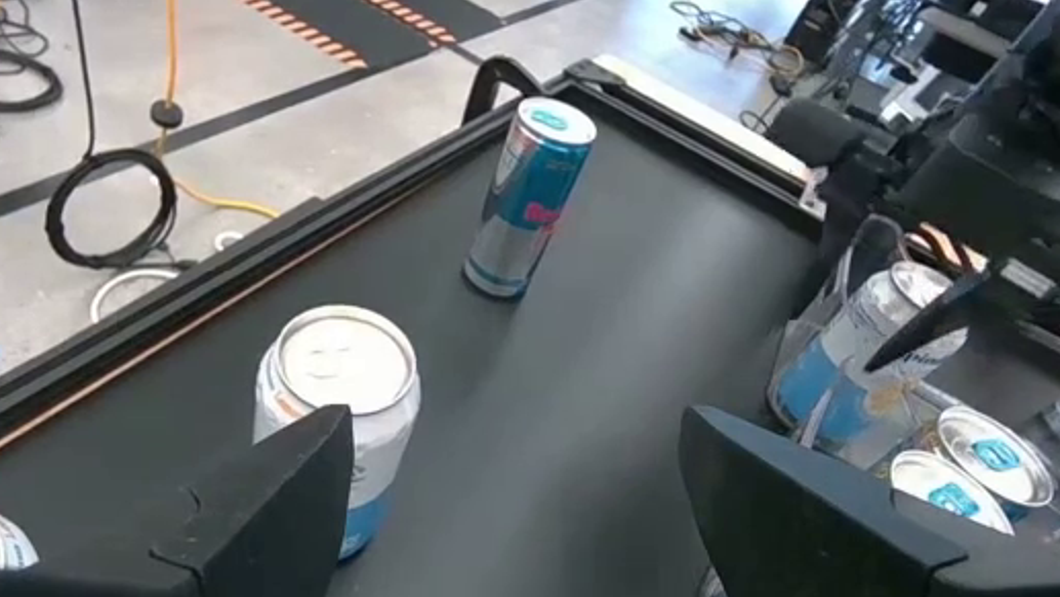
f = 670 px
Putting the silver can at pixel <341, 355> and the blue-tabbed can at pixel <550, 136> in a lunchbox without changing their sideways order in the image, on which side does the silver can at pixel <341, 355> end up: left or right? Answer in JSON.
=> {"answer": "left"}
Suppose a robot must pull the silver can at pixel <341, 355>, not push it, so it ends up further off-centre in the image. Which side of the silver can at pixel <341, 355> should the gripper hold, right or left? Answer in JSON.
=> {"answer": "left"}
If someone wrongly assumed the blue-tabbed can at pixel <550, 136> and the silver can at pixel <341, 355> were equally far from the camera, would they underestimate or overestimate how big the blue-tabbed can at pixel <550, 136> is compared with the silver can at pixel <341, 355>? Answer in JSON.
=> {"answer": "underestimate"}
